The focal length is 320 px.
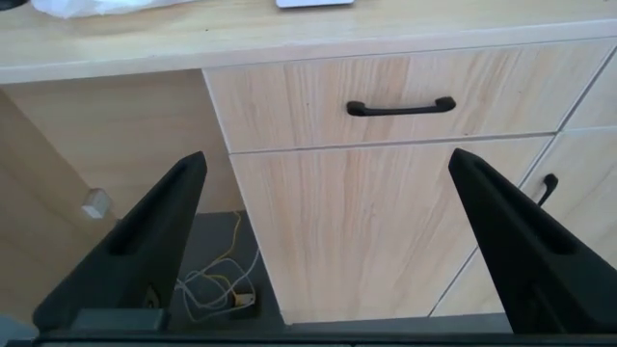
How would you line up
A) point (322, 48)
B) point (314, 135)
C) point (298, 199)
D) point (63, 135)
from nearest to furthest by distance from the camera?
1. point (322, 48)
2. point (314, 135)
3. point (298, 199)
4. point (63, 135)

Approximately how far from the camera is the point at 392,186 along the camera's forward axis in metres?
0.556

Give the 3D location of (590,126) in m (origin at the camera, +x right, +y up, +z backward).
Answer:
(0.439, 0.073, -0.482)

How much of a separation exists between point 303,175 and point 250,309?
2.638 ft

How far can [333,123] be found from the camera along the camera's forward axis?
42.1 cm

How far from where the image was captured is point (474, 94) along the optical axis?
1.313ft

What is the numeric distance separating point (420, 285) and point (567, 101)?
0.684m

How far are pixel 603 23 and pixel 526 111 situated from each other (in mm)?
119

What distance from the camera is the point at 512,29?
0.348m

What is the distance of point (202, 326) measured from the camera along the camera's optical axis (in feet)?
3.564

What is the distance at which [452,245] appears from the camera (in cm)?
77.3

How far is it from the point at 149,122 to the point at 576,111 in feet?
3.424

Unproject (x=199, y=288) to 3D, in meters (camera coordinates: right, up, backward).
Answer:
(-0.397, -0.428, -1.175)

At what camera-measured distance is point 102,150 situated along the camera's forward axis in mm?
1089

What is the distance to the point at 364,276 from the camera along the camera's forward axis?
0.864 meters

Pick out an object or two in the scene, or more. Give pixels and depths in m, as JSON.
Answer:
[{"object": "pale wood-grain drawer", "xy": [280, 101], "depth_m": 0.385}, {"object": "slim black handle", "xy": [401, 111], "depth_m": 0.397}]

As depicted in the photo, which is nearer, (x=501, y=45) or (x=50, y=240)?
(x=501, y=45)

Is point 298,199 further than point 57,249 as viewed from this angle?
No
